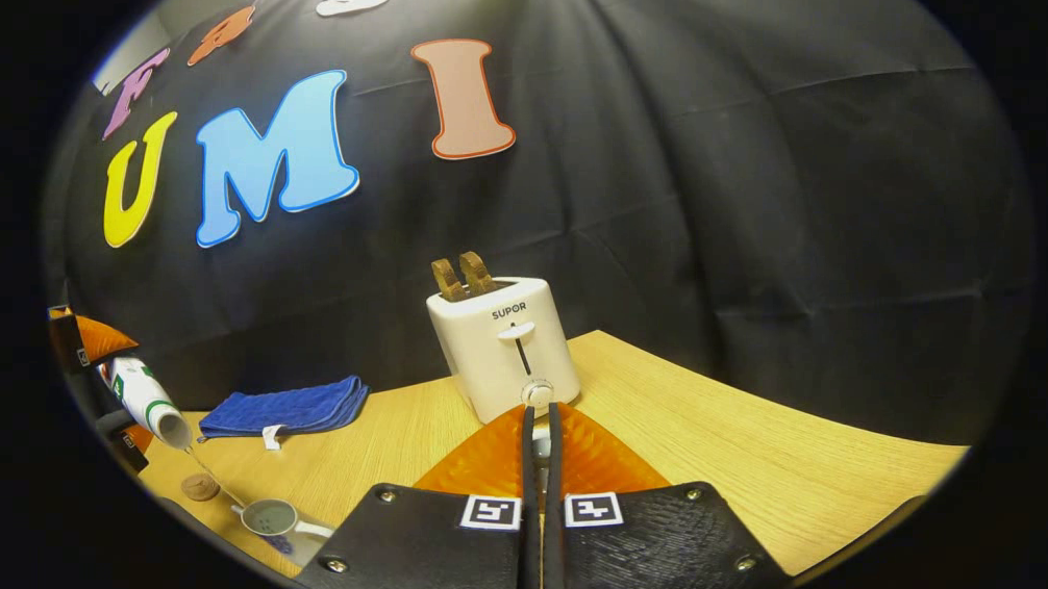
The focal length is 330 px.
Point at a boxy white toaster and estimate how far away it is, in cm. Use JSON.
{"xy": [499, 329], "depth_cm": 29.6}
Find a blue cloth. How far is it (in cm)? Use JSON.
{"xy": [314, 409], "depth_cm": 37.7}
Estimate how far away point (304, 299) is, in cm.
44.9
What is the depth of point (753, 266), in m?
0.389
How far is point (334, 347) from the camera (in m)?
0.472
